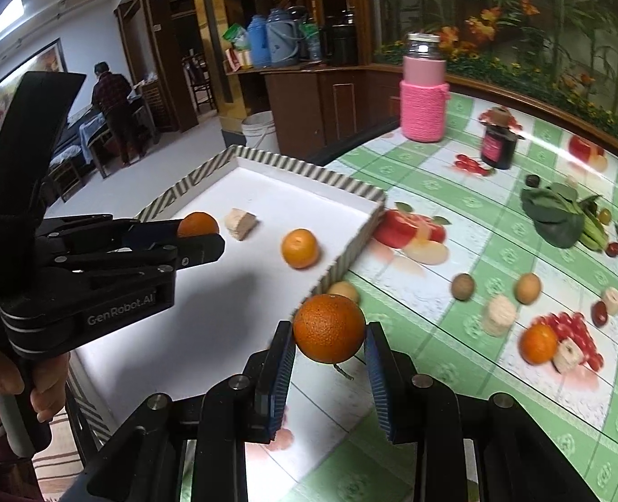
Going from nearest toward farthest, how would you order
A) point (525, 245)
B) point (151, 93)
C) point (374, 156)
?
point (525, 245)
point (374, 156)
point (151, 93)

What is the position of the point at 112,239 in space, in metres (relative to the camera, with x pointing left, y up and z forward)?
(0.131, 0.008, 0.151)

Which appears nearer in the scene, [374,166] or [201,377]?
[201,377]

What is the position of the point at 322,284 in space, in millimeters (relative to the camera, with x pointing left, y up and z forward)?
(-10, -25, 203)

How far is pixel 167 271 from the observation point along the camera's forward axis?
11.1 centimetres

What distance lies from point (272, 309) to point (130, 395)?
150 mm

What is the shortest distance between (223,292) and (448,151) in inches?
15.25

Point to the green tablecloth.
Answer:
(546,421)

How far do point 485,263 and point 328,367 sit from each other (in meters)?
0.18

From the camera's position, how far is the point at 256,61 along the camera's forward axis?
1.40m

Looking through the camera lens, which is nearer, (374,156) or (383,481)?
(383,481)

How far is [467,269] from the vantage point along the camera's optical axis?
0.23 metres

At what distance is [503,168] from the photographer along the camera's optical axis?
0.34 m

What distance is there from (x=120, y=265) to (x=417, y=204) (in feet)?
0.96

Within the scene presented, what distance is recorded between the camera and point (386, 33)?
1.02m

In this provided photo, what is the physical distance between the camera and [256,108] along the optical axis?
1898 millimetres

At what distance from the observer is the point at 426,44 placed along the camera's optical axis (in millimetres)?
303

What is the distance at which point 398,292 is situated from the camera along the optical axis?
0.732 ft
